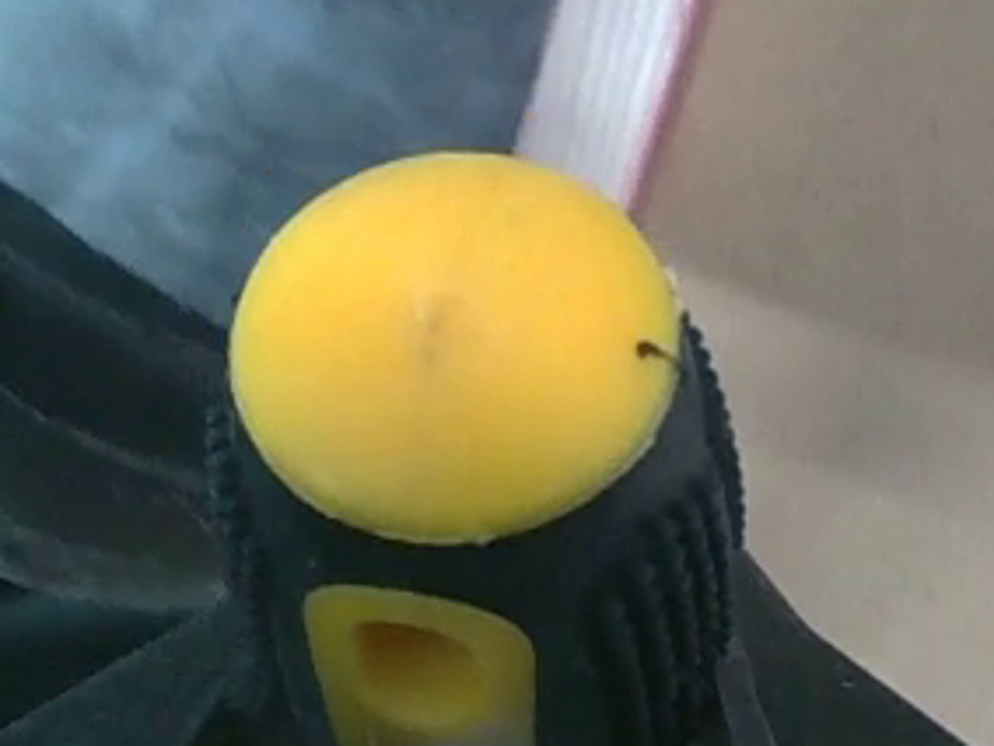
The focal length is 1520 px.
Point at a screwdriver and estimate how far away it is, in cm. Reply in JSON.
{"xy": [474, 457], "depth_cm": 8.0}
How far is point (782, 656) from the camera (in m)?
0.099
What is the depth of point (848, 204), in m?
0.180
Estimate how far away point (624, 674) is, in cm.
9.2
